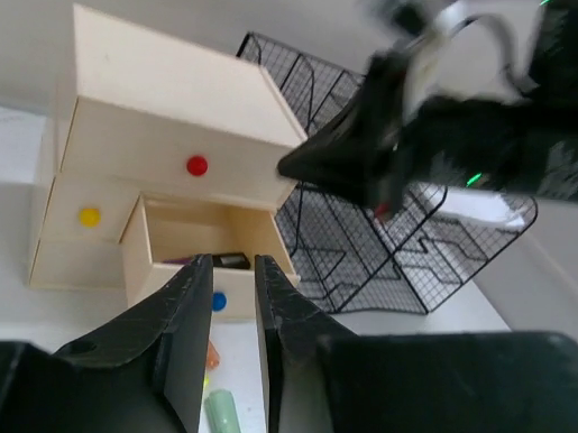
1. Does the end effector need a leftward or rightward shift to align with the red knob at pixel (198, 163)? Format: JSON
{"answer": "left"}
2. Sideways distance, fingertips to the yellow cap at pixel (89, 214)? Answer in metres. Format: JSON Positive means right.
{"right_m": -0.139}
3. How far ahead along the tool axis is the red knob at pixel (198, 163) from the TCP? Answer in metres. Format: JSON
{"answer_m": 0.202}
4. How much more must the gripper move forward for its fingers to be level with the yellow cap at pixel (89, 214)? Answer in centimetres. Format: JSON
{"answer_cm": 17.3}
